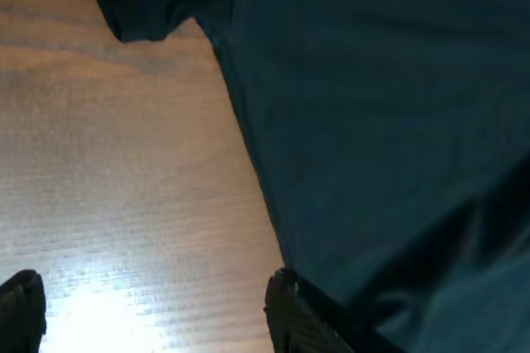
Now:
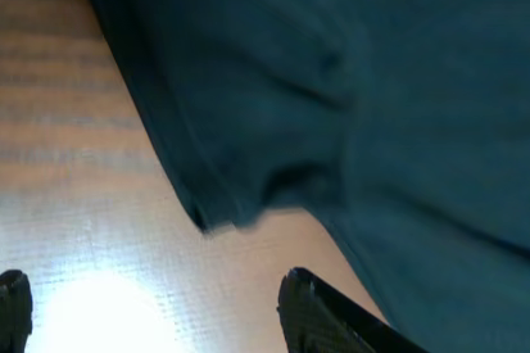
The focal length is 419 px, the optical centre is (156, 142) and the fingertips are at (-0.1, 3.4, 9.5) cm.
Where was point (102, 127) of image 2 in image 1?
[88, 26]
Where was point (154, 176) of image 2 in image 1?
[129, 67]
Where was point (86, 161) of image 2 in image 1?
[77, 51]
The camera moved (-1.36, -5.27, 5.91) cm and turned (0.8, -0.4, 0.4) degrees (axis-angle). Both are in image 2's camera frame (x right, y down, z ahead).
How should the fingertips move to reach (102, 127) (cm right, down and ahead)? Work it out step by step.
In image 1: (88, 26)
Lens distortion: small
Without the rotation = (88, 26) rotated by (-0.8, 0.4, -0.4) degrees = (90, 33)
Disparity in y = 33 - 127 = -94 px
Pixels from centre = 33 - 142 = -109 px
Depth = (focal length · move down - pixels from centre · move ahead) / disparity = (419 · (-5.27) - (-109) · 5.91) / (-94) = (-2208.13 - (-644.19)) / (-94) = -1563.94 / (-94) = 16.6 cm
Right of the camera = (x - centre x) · depth / focal length = (102 - 156) · 16.6 / 419 = -2.1 cm
Down from the camera = (y - centre y) · depth / focal length = (127 - 142) · 16.6 / 419 = -0.6 cm
From the fingertips = (right, down, depth) - fingertips = (-2.1, -0.6, 16.6) - (-0.1, 3.4, 9.5) = (-2.0, -4.0, 7.1) cm
Is that point where the fingertips would close? no
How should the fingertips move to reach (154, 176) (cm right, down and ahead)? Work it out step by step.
In image 1: (129, 67)
Lens distortion: small
Without the rotation = (129, 67) rotated by (-0.8, 0.4, -0.4) degrees = (131, 73)
Disparity in y = 73 - 176 = -103 px
Pixels from centre = 73 - 142 = -69 px
Depth = (focal length · move down - pixels from centre · move ahead) / disparity = (419 · (-5.27) - (-69) · 5.91) / (-103) = (-2208.13 - (-407.79)) / (-103) = -1800.34 / (-103) = 17.5 cm
Right of the camera = (x - centre x) · depth / focal length = (154 - 156) · 17.5 / 419 = -0.1 cm
Down from the camera = (y - centre y) · depth / focal length = (176 - 142) · 17.5 / 419 = 1.4 cm
From the fingertips = (right, down, depth) - fingertips = (-0.1, 1.4, 17.5) - (-0.1, 3.4, 9.5) = (0.0, -2.0, 8.0) cm
Is that point where the fingertips would close? no
